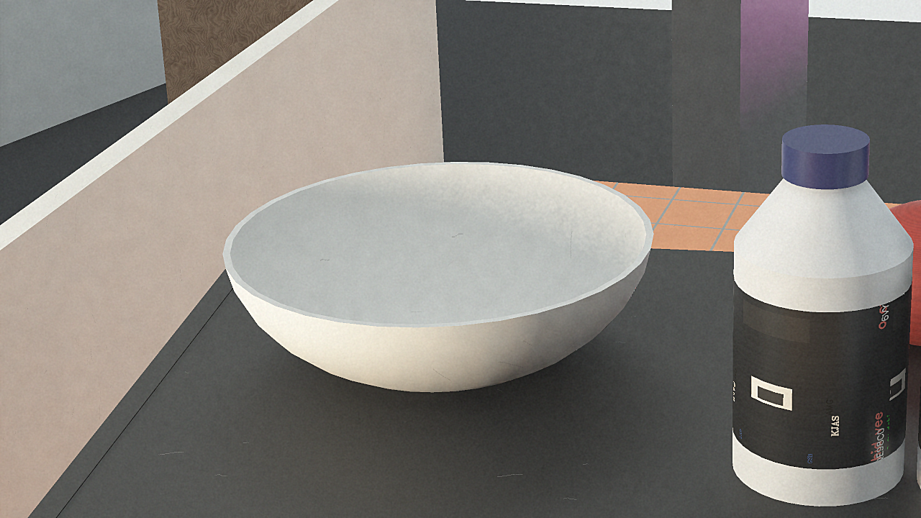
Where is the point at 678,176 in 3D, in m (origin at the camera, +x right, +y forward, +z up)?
(0.390, 3.680, 0.147)

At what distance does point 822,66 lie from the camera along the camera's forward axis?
15.967 feet

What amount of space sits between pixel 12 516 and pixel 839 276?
66.0cm

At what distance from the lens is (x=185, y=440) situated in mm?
803

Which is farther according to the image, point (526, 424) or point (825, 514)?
point (526, 424)

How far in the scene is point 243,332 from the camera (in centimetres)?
89.4

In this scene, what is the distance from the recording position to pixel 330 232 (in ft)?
2.999

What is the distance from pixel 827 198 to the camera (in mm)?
706

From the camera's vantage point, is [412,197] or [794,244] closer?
[794,244]

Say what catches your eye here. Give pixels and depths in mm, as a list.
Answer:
- bowl (439, 271): 918 mm

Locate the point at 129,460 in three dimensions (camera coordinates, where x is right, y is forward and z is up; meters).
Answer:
(-0.127, 0.791, -0.077)

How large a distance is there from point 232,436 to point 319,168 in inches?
32.39

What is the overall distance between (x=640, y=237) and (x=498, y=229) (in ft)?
0.290

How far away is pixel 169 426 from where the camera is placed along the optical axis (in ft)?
2.675

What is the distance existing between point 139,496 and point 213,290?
7.37 inches

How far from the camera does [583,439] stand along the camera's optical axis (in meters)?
0.789

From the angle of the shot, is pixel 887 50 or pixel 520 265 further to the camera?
pixel 887 50

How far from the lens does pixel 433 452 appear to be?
78.5cm
